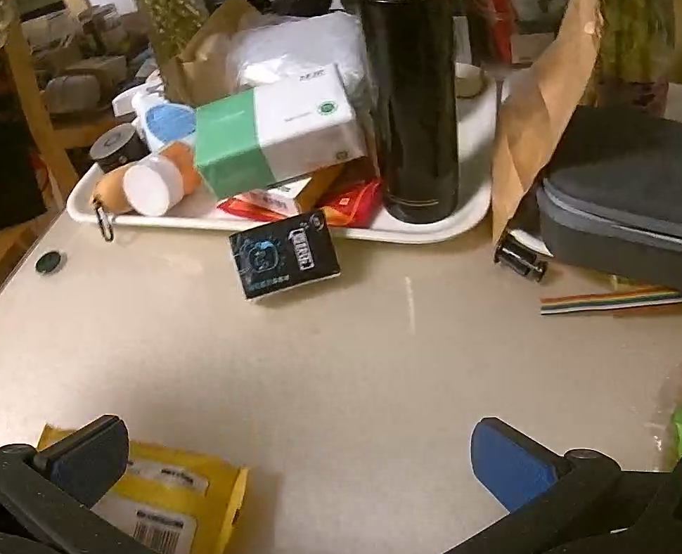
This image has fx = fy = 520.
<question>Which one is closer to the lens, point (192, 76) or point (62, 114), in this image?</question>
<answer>point (192, 76)</answer>
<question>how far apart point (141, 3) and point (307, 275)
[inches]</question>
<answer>15</answer>
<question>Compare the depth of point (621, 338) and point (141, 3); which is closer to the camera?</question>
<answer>point (621, 338)</answer>
